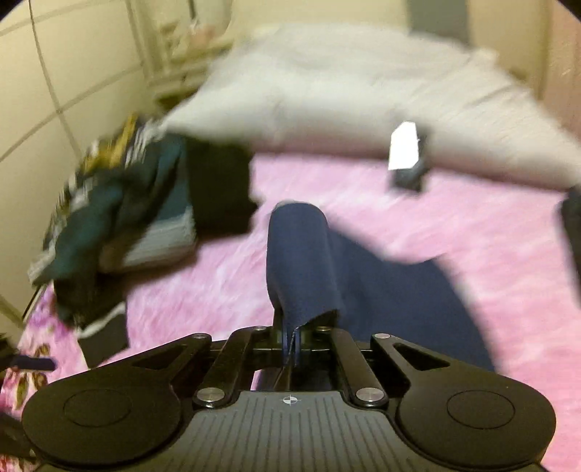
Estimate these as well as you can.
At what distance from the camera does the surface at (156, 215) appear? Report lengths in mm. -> 378 millimeters.
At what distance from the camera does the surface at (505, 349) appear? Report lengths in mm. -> 268 millimeters.
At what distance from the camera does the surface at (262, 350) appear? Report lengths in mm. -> 88 millimeters.
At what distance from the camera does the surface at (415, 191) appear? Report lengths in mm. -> 503 millimeters.
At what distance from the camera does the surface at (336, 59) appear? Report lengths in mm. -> 879 millimeters.
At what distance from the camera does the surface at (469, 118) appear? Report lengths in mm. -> 560 millimeters.
